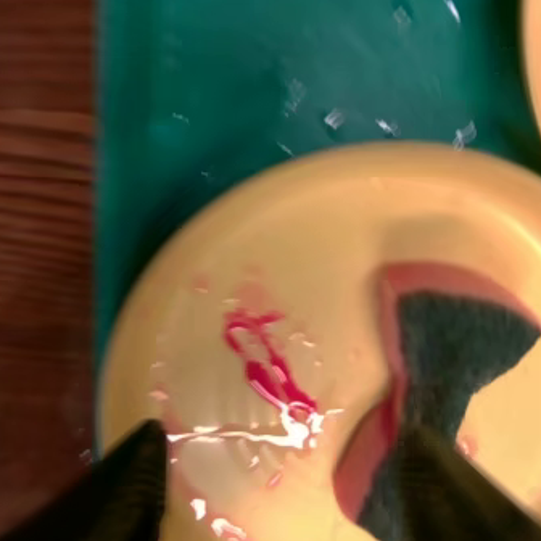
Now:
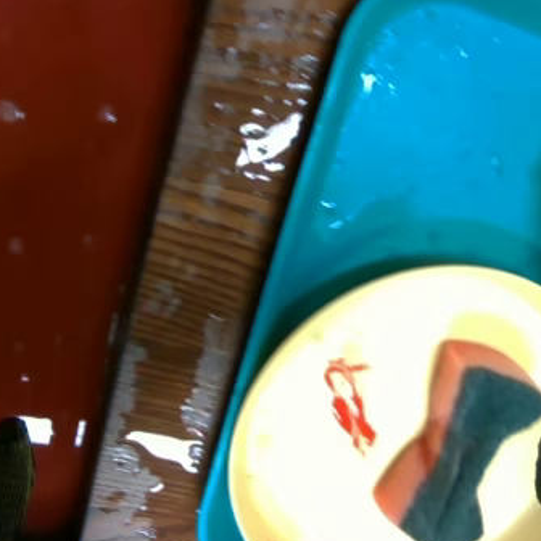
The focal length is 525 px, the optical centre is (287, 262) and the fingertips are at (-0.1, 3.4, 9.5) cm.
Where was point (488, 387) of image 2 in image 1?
[436, 318]
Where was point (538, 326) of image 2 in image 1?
[512, 224]
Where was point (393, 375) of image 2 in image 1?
[321, 321]
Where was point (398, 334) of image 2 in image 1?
[312, 262]
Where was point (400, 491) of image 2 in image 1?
[357, 477]
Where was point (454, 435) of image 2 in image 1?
[414, 390]
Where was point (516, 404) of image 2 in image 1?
[479, 337]
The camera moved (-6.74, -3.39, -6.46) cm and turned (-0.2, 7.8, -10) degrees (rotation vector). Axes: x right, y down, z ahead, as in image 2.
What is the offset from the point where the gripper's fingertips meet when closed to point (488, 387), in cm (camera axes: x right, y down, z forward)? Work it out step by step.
Match in image 1: (436, 318)
Lens distortion: small
Without the rotation = (436, 318) rotated by (0.2, -7.8, 10) degrees = (350, 333)
Disparity in x = 350 − 488 = -138 px
Pixels from centre = 350 − 287 = 63 px
Depth = (focal length × move right − pixels from centre × move ahead) / disparity = (525 × (-6.74) − 63 × (-6.46)) / (-138) = (-3538.5 − (-406.98)) / (-138) = -3131.52 / (-138) = 22.7 cm
Right of the camera = (x − centre x) × depth / focal length = (488 − 287) × 22.7 / 525 = 8.7 cm
Down from the camera = (y − centre y) × depth / focal length = (387 − 262) × 22.7 / 525 = 5.4 cm
From the fingertips = (right, down, depth) − fingertips = (8.7, 5.4, 22.7) − (-0.1, 3.4, 9.5) = (8.8, 2.0, 13.2) cm
Between the fingers? no
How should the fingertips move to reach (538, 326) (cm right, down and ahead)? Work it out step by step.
Match in image 1: (512, 224)
Lens distortion: small
Without the rotation = (512, 224) rotated by (0.2, -7.8, 10) degrees = (435, 256)
Disparity in x = 435 − 538 = -103 px
Pixels from centre = 435 − 287 = 148 px
Depth = (focal length × move right − pixels from centre × move ahead) / disparity = (525 × (-6.74) − 148 × (-6.46)) / (-103) = (-3538.5 − (-956.08)) / (-103) = -2582.42 / (-103) = 25.1 cm
Right of the camera ≈ 12.1 cm
Down from the camera ≈ 3.1 cm
From the fingertips = (right, down, depth) − fingertips = (12.1, 3.1, 25.1) − (-0.1, 3.4, 9.5) = (12.2, -0.3, 15.6) cm
Between the fingers? no
